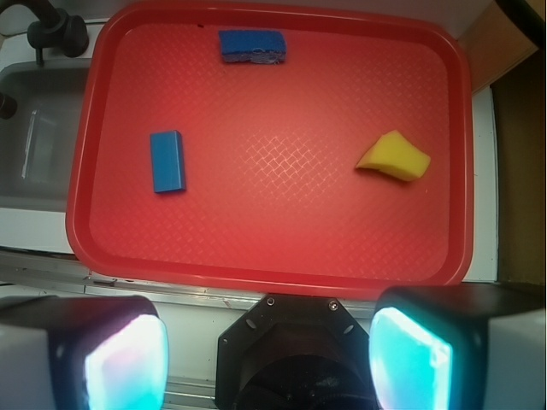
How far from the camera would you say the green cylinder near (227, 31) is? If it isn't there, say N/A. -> N/A
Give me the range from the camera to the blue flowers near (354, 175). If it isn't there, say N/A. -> N/A
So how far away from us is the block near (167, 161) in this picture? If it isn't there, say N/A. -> 0.283 meters.
